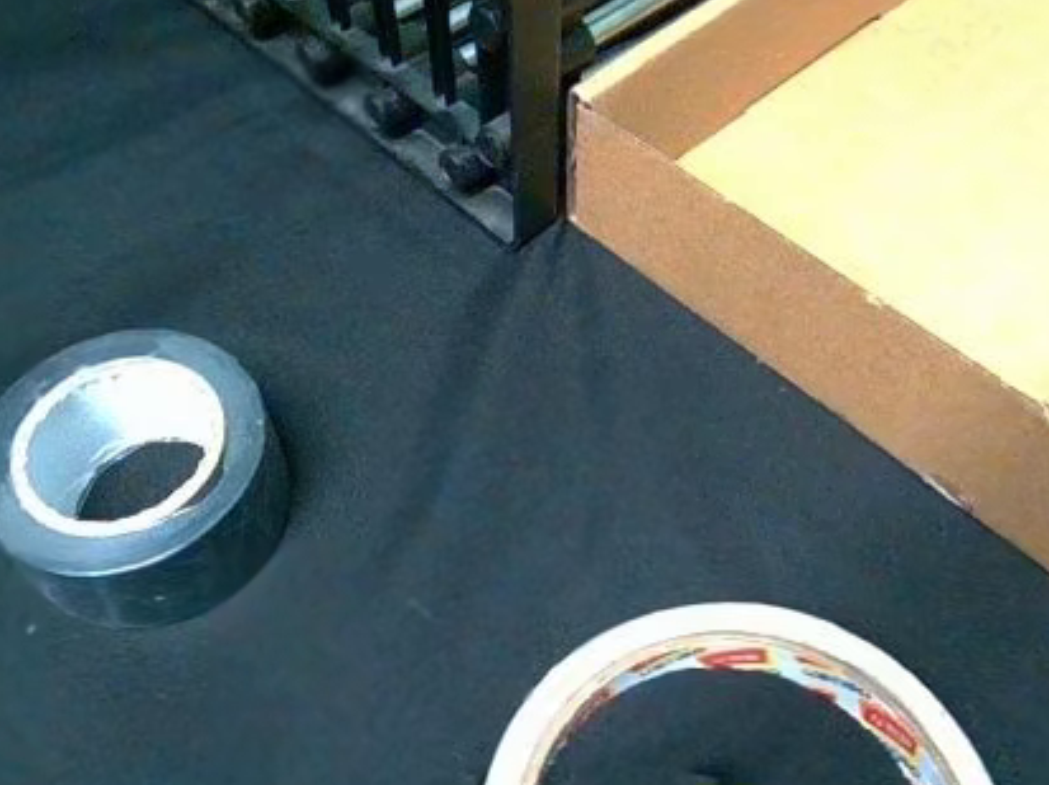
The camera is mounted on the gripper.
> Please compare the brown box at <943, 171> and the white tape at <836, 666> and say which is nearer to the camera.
The white tape is nearer.
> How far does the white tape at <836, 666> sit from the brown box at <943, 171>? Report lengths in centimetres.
Roughly 15.5 centimeters in a straight line.
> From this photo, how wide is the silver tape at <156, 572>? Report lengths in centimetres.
I'd estimate 5.8 centimeters.
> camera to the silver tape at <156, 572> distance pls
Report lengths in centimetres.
18.7 centimeters.
